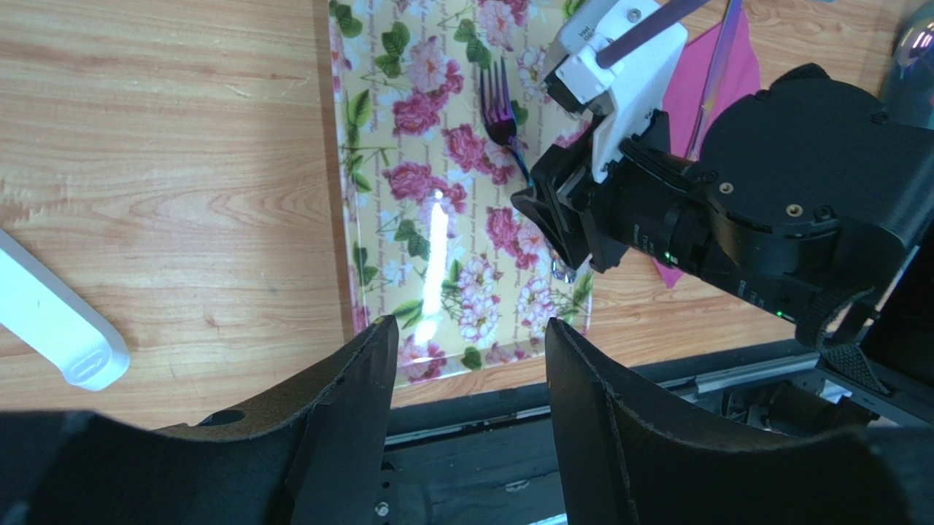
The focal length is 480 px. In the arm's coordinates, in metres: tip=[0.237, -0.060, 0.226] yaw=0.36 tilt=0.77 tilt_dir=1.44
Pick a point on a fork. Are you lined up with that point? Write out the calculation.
Fork: at (500, 125)
Where the gripper would land if it went straight down: (352, 235)
Offset right in the picture ~ 0.118 m
Offset up in the picture ~ 0.081 m
Picture right, in the arm's axes = (cos(yaw), sin(yaw)) = (cos(0.36), sin(0.36)) = (0.936, 0.352)
Picture up, in the arm's axes = (-sin(yaw), cos(yaw)) = (-0.352, 0.936)
Move = offset right * picture right + offset up * picture up = 0.118 * (0.936, 0.352) + 0.081 * (-0.352, 0.936) = (0.082, 0.117) m
New position = tip + move = (0.237, -0.060) + (0.082, 0.117) = (0.319, 0.057) m
Distance to move = sqrt(0.082**2 + 0.117**2) = 0.143 m
Lined up (within 0.02 m)? 0.143 >= 0.02, so no
